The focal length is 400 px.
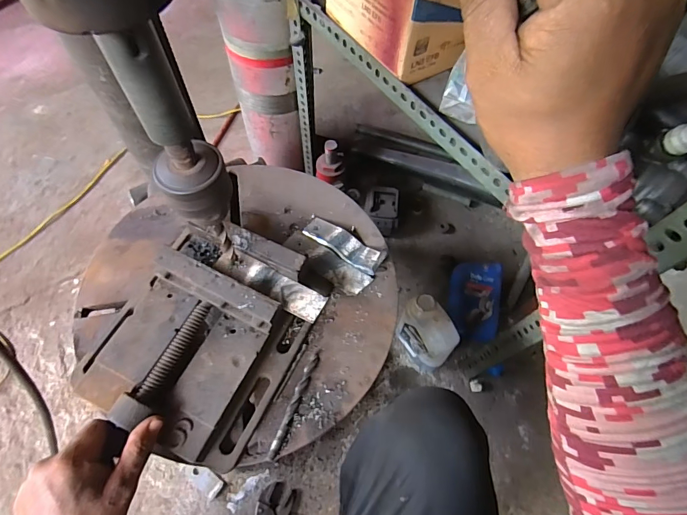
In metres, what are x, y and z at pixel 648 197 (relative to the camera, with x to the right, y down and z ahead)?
(0.303, -0.059, 0.397)

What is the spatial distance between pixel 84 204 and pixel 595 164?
3.848 feet

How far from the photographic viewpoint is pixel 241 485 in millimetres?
758

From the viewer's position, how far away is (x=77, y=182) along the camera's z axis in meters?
1.070

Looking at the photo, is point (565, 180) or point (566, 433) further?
point (566, 433)

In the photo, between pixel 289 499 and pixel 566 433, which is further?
pixel 289 499

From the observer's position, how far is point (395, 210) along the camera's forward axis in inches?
38.95

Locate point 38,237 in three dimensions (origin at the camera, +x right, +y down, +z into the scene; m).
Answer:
(-0.752, -0.050, 0.982)

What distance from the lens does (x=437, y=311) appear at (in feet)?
2.373

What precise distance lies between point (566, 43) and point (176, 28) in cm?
144.1

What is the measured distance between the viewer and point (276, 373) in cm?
44.8

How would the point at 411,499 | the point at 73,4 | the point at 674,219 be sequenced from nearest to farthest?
the point at 73,4 < the point at 674,219 < the point at 411,499

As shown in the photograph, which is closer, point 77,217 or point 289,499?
point 289,499

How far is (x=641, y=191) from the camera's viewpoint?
39.9cm

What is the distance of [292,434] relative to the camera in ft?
1.403

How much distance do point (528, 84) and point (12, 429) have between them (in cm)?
105.1

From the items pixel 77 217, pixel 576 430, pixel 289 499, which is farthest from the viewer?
pixel 77 217

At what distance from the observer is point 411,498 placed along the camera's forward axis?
368 millimetres

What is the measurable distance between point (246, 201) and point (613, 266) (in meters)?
0.469

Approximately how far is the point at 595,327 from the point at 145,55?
0.900 ft

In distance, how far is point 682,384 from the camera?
0.652 ft

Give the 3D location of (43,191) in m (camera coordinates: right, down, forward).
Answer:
(-0.785, -0.172, 1.043)

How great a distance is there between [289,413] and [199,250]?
219 mm
